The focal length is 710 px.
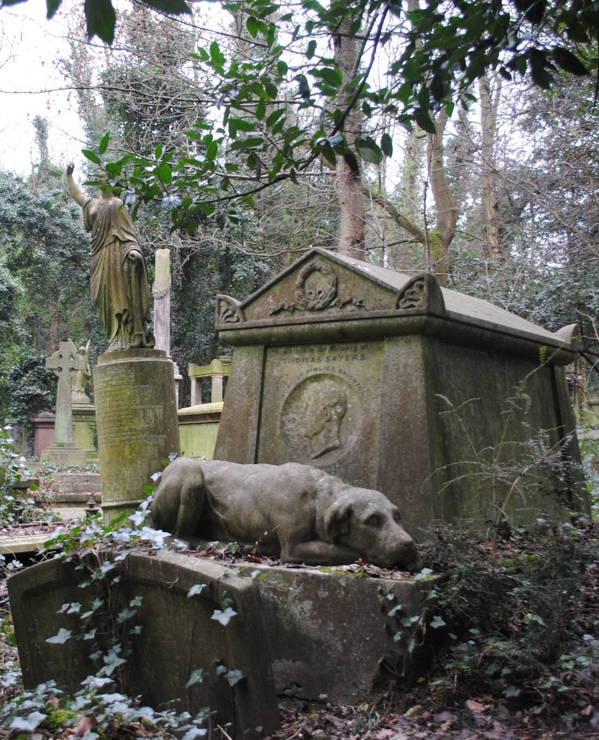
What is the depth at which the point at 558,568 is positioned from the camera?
360cm

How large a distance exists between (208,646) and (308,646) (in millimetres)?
781

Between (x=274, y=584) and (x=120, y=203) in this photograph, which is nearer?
(x=274, y=584)

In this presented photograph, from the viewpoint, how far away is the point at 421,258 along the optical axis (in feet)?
55.9

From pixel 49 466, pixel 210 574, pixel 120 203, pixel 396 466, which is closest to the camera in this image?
pixel 210 574

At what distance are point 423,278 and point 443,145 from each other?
11569 millimetres

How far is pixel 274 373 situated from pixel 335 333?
631 millimetres

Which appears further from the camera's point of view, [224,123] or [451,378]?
[451,378]

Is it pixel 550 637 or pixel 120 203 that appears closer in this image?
pixel 550 637

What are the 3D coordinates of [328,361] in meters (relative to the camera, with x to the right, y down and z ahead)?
(0.20, -0.06, 5.00)

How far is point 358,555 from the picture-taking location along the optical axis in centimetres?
387

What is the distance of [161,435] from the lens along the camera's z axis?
7.42 m

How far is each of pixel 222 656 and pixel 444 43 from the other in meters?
2.93

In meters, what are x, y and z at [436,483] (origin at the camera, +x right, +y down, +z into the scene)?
(0.83, 0.69, 4.30)

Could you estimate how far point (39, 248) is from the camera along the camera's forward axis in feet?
85.1

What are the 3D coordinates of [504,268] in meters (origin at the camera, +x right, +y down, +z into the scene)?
(3.72, -1.84, 12.88)

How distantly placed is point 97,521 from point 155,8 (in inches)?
137

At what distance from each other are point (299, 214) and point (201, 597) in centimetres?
1635

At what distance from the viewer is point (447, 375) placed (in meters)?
4.69

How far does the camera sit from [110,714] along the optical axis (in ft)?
8.84

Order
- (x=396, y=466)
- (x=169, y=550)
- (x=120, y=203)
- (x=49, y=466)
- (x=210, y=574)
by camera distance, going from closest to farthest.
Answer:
(x=210, y=574), (x=169, y=550), (x=396, y=466), (x=120, y=203), (x=49, y=466)

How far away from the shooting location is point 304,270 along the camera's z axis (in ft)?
16.6

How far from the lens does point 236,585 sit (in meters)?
3.07
